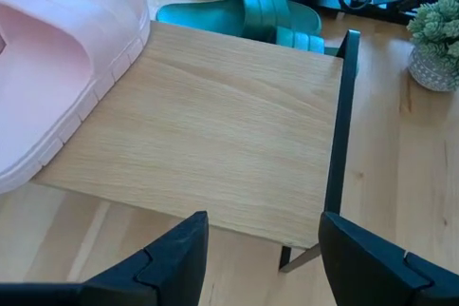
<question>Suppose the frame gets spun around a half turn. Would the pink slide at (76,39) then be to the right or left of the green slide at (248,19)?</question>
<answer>right</answer>
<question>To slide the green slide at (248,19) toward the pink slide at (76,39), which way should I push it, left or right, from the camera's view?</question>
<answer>left</answer>
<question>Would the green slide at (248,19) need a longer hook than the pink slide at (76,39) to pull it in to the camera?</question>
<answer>yes</answer>
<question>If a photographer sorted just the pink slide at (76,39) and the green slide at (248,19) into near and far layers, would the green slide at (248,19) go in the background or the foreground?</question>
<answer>the background</answer>
